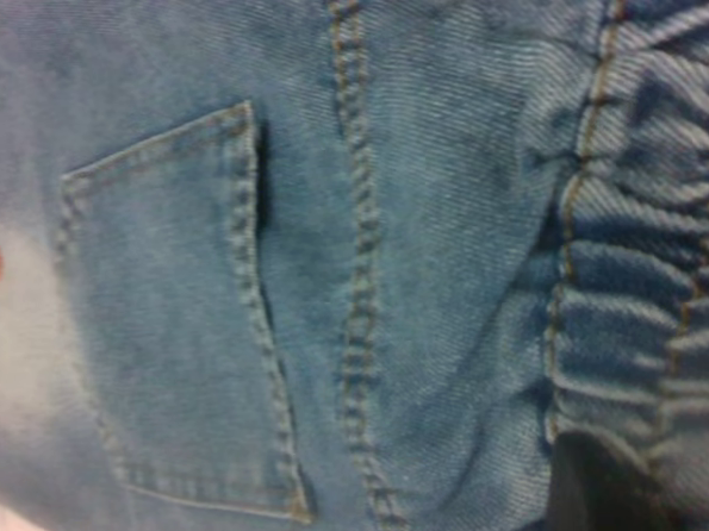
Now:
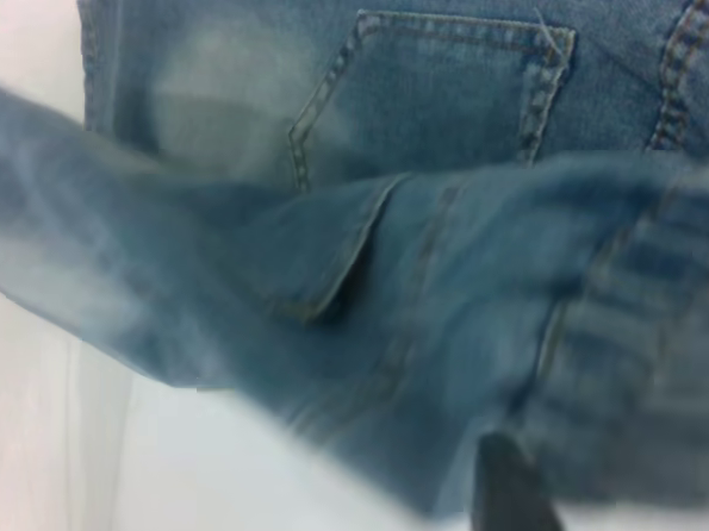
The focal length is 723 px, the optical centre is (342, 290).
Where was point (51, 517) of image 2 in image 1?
out of view
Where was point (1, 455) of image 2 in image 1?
out of view
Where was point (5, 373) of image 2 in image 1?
out of view
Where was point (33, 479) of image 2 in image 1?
out of view
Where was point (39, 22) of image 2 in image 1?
out of view
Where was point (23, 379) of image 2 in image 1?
out of view
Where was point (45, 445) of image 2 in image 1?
out of view
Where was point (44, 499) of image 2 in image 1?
out of view
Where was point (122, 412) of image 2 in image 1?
out of view
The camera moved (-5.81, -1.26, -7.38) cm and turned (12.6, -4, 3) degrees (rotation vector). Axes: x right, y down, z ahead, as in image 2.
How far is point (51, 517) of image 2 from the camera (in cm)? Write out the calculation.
Match in image 1: out of view, so can't triangulate
Depth by eye ≈ 59.6 cm
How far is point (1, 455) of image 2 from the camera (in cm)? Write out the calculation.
Match in image 1: out of view, so can't triangulate
Depth by eye ≈ 67.7 cm
